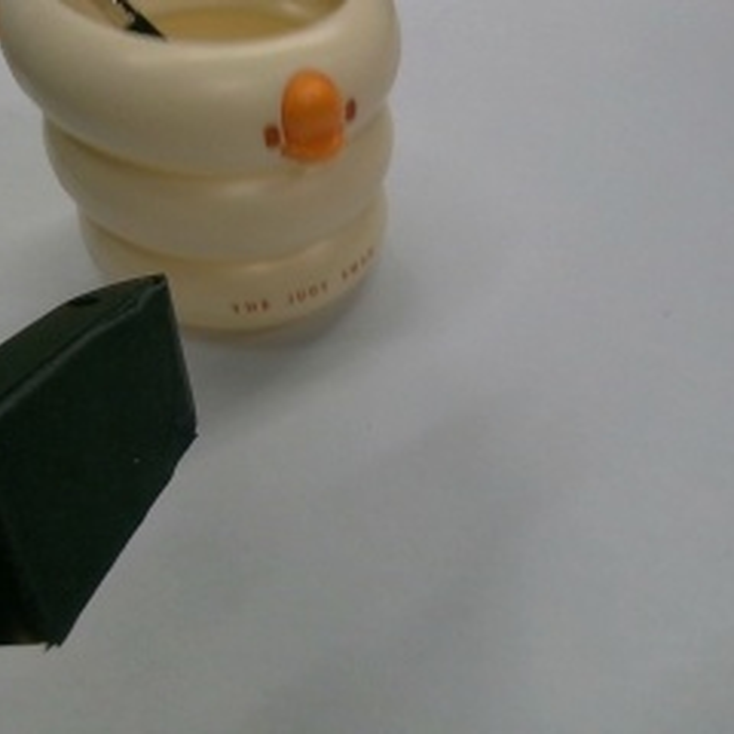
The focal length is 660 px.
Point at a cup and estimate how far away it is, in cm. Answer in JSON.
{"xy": [218, 123], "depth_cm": 15.2}
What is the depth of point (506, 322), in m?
0.24
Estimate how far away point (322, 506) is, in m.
0.19
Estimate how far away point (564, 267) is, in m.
0.26
